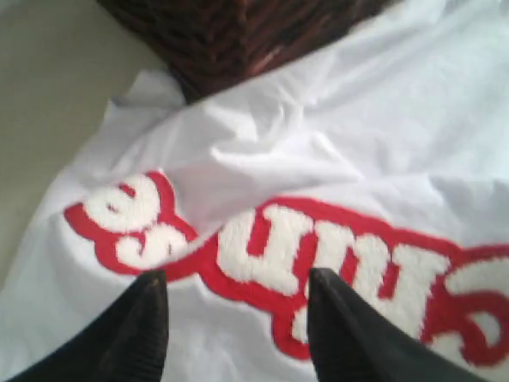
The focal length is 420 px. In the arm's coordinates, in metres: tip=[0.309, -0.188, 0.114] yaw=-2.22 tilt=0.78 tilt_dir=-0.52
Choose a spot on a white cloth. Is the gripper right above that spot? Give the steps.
White cloth: pixel (355, 160)
Going straight down, the gripper lands at: (262, 332)
Offset right in the picture ~ 0.063 m
Offset up in the picture ~ 0.108 m
Picture right, in the arm's axes = (cos(yaw), sin(yaw)) = (cos(-2.22), sin(-2.22)) = (-0.605, -0.797)
Picture up, in the arm's axes = (-sin(yaw), cos(yaw)) = (0.797, -0.605)
Move = offset right * picture right + offset up * picture up = 0.063 * (-0.605, -0.797) + 0.108 * (0.797, -0.605) = (0.048, -0.116) m
New position = tip + move = (0.309, -0.188) + (0.048, -0.116) = (0.357, -0.304) m
Length of the move = sqrt(0.048**2 + (-0.116)**2) = 0.126 m
Lined up (within 0.02 m)? 0.126 >= 0.02, so no
